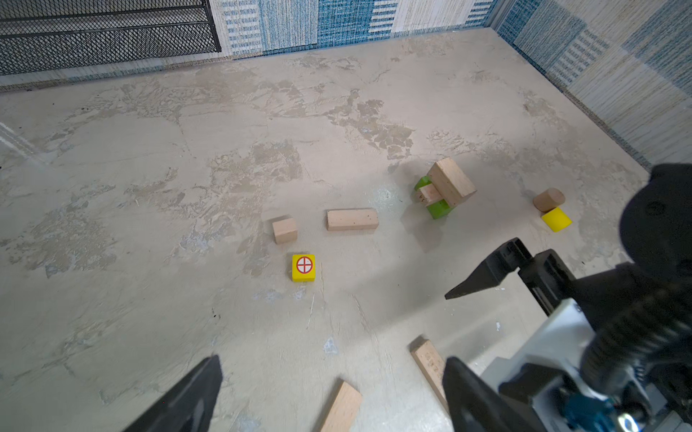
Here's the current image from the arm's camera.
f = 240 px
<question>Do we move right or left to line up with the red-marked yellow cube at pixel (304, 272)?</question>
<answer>left</answer>
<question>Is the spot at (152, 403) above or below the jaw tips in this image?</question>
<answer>below</answer>
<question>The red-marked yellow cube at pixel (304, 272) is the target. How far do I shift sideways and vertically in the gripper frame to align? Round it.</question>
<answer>left: 0.03 m, then down: 0.12 m</answer>
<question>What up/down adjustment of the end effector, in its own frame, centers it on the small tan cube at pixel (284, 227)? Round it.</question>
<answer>down: 0.08 m</answer>
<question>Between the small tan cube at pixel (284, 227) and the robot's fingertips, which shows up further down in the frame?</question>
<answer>the robot's fingertips</answer>
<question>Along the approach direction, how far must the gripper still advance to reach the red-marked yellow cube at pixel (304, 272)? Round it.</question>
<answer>0.18 m</answer>
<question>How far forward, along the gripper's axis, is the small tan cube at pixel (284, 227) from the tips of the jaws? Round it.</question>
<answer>0.21 m</answer>
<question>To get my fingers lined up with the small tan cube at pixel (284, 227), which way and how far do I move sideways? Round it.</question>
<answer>left: 0.06 m</answer>
